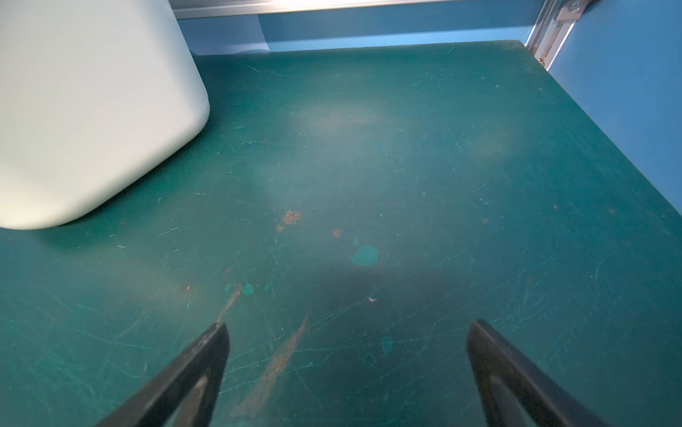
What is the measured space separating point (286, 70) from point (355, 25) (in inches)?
4.75

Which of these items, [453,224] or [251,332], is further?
[453,224]

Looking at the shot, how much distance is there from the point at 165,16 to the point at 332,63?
0.213 m

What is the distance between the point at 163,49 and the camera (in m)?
0.188

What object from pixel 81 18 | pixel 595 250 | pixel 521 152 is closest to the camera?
pixel 81 18

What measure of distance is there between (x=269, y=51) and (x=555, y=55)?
1.391 ft

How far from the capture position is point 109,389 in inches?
5.87

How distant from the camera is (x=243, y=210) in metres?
0.212

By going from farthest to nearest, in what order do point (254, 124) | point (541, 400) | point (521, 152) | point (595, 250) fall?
point (254, 124) → point (521, 152) → point (595, 250) → point (541, 400)

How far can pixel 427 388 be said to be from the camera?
0.141m

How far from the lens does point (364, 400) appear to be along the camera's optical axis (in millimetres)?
140

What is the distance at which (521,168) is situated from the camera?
219 mm

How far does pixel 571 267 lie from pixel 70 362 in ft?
1.073

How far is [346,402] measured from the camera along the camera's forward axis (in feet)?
0.459

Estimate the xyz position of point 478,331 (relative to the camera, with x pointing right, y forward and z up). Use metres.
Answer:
(0.050, 0.092, -0.040)

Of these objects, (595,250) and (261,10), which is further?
(261,10)

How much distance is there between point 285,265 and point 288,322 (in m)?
0.037

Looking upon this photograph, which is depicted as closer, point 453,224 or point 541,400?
point 541,400

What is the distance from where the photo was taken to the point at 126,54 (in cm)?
17.0

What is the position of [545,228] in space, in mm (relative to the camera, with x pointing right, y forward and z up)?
(155, 187, -10)

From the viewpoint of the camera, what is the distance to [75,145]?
0.569ft

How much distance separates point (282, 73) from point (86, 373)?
1.106ft

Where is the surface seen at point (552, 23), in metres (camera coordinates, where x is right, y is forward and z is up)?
(0.293, 0.320, 0.245)
